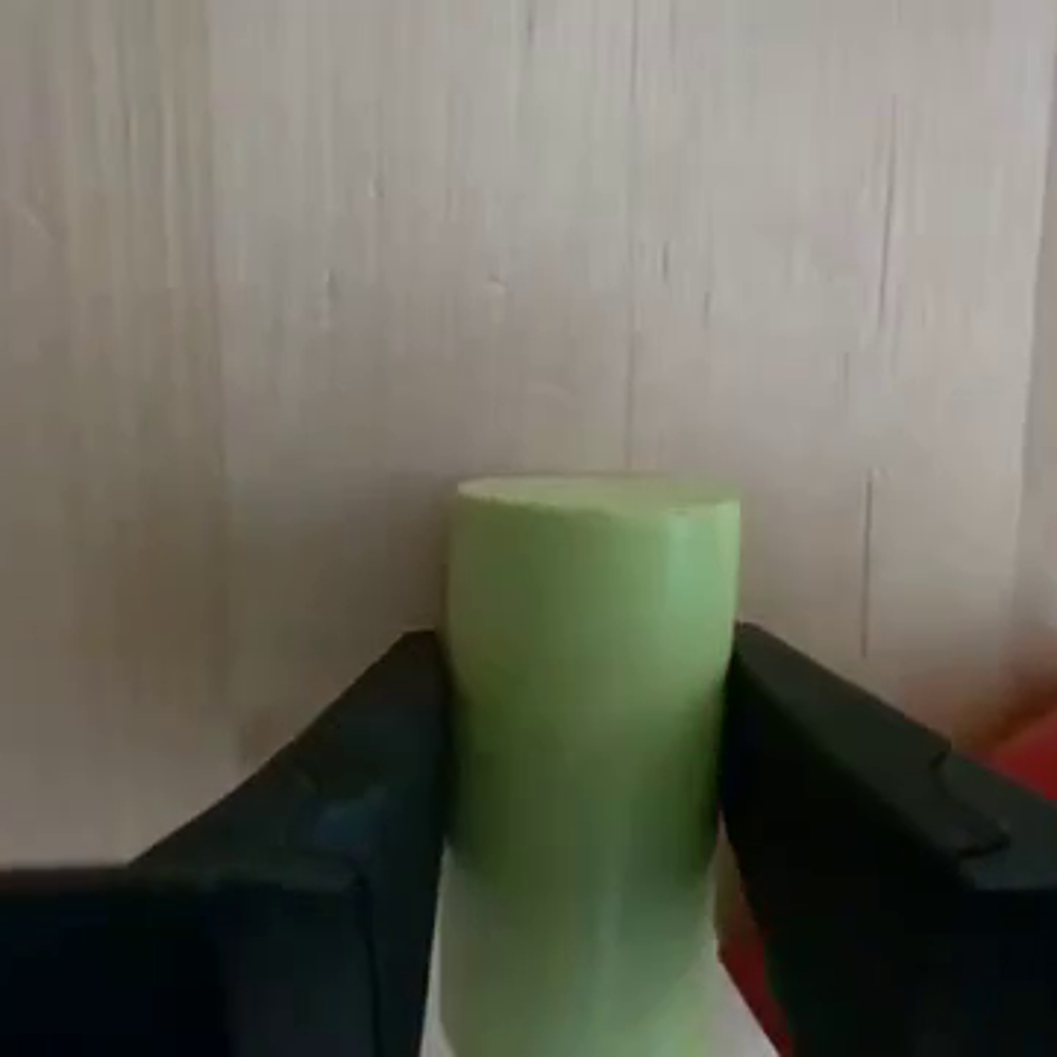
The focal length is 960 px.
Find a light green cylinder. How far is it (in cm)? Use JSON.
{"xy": [585, 738], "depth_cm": 8.6}
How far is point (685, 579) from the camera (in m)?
0.09
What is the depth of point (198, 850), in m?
0.06
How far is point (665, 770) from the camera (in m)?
0.09
